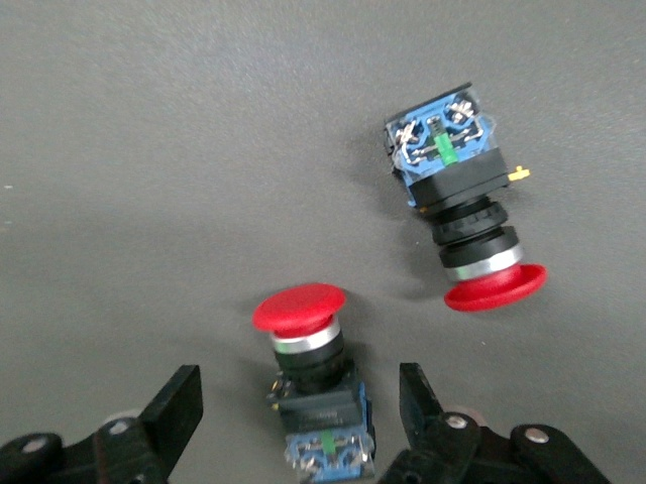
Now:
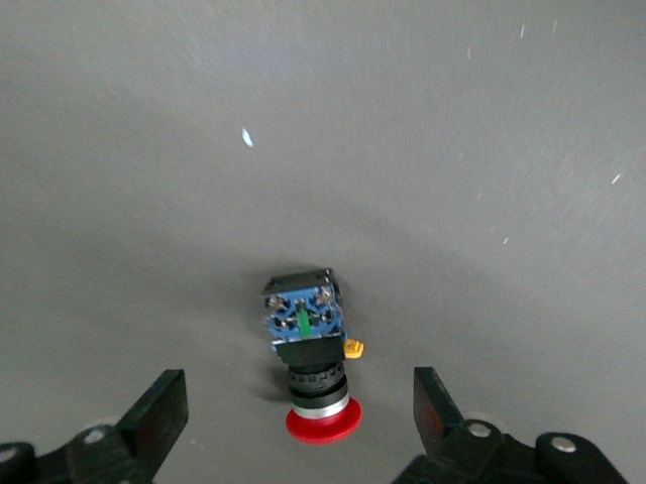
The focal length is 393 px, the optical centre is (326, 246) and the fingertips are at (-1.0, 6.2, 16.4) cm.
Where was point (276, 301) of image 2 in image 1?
[403, 133]
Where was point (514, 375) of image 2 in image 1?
out of view
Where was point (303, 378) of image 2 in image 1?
[458, 224]
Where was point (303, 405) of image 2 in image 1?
[463, 262]
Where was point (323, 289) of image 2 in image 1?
[461, 97]
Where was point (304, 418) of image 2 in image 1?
[468, 282]
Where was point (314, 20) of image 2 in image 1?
out of view
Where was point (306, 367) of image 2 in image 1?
[458, 210]
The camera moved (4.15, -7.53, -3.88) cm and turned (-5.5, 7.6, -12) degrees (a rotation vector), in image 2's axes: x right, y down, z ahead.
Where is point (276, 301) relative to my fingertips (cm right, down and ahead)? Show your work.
In image 1: (403, 133)
Lens distortion: small
Without the rotation = (403, 133) rotated by (5.5, -7.6, 12) degrees = (378, 107)
Parallax in y = 107 - 301 = -194 px
Pixels from centre = 107 - 246 = -139 px
Depth = (focal length · move down - pixels from centre · move ahead) / parallax = (393 · (-7.53) - (-139) · (-3.88)) / (-194) = (-2959.29 - 539.32) / (-194) = -3498.61 / (-194) = 18.0 cm
Right of the camera = (x - centre x) · depth / focal length = (276 - 326) · 18.0 / 393 = -2.3 cm
Down from the camera = (y - centre y) · depth / focal length = (301 - 246) · 18.0 / 393 = 2.5 cm
From the fingertips = (right, down, depth) - fingertips = (-2.3, 2.5, 18.0) - (-1.0, 6.2, 16.4) = (-1.3, -3.7, 1.6) cm
Would closing now pinch that exact spot? no
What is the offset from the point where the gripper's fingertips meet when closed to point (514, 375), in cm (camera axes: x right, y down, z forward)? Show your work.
In image 1: out of view, so can't triangulate
Depth by eye ≈ 21.2 cm
Right of the camera ≈ 10.3 cm
Down from the camera ≈ 7.1 cm
From the fingertips = (right, down, depth) - fingertips = (10.3, 7.1, 21.2) - (-1.0, 6.2, 16.4) = (11.3, 0.9, 4.8) cm
Would closing now pinch that exact spot? no
